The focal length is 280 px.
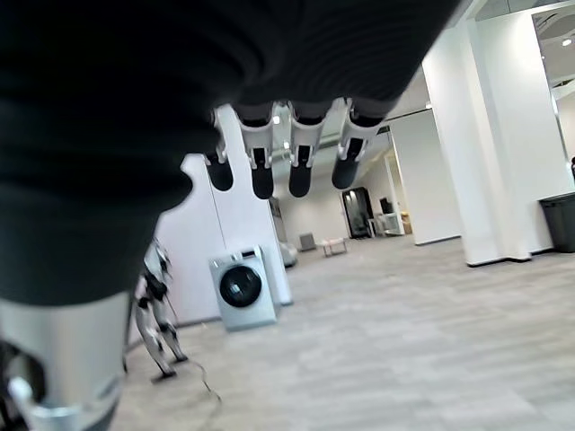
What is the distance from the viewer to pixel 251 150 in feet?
0.62

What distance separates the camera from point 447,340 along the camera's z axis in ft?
4.79

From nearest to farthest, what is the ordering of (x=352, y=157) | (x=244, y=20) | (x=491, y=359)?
(x=244, y=20) → (x=352, y=157) → (x=491, y=359)

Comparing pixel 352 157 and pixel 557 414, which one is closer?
pixel 352 157

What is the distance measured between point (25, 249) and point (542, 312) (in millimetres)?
2124

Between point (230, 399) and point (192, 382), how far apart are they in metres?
0.38

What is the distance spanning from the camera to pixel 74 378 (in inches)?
4.23

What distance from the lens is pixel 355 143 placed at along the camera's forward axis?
0.17 metres

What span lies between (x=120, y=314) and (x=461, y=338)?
176.1cm

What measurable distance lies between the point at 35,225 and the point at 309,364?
5.505 feet

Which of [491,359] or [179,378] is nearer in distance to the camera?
[491,359]

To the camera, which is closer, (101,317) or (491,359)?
(101,317)

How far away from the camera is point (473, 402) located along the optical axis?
986 mm

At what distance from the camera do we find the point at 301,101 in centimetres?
10.9

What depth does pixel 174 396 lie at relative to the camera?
4.997 ft

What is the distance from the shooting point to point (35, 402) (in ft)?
0.35

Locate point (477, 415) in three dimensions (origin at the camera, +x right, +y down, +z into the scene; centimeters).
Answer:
(66.2, 60.6, 91.9)

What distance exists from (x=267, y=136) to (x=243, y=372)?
1.72 meters

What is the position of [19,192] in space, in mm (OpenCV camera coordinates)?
(-64, -9, 71)

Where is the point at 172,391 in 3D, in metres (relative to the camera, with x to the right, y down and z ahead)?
(-0.566, 0.904, 1.581)

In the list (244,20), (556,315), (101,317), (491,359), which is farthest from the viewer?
(556,315)

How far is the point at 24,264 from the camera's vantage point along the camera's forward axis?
83mm

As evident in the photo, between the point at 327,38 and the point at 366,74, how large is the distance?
0.02 metres
